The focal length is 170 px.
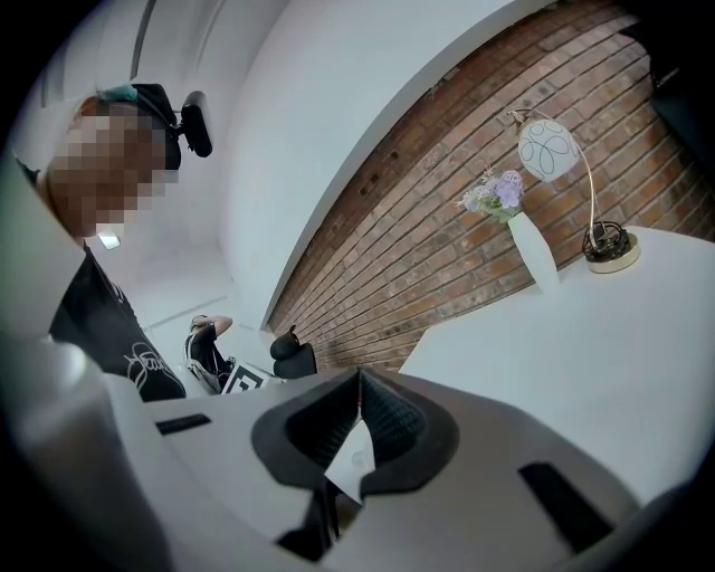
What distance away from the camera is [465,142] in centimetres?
37.8

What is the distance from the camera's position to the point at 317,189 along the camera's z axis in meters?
0.638

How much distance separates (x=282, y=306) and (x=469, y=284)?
1678 millimetres

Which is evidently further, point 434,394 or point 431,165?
point 431,165

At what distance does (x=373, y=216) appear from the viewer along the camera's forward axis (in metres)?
0.678

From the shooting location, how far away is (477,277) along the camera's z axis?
0.497 m

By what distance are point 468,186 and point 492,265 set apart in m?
0.260

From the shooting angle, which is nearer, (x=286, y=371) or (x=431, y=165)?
(x=431, y=165)

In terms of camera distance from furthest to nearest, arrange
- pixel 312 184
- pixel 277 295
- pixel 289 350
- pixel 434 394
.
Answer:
pixel 277 295, pixel 289 350, pixel 312 184, pixel 434 394

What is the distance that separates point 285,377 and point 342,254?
2.879 feet

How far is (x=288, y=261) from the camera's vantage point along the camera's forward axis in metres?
1.011

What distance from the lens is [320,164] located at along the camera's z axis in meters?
0.585

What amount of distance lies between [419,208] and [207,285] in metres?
2.987

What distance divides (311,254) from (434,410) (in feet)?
3.518

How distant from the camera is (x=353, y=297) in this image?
0.920 meters

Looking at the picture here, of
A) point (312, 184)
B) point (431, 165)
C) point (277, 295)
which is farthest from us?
point (277, 295)

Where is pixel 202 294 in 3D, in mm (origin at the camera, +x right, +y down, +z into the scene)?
(-2349, 141, 2004)

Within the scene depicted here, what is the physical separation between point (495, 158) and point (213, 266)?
131.63 inches

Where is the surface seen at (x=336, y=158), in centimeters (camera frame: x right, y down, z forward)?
(-8.1, -46.4, 52.9)

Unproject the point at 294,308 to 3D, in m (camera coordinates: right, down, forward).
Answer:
(-0.593, 0.219, 1.484)

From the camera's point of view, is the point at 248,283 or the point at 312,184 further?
the point at 248,283

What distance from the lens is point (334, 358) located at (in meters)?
1.301

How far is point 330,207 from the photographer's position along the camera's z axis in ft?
2.423
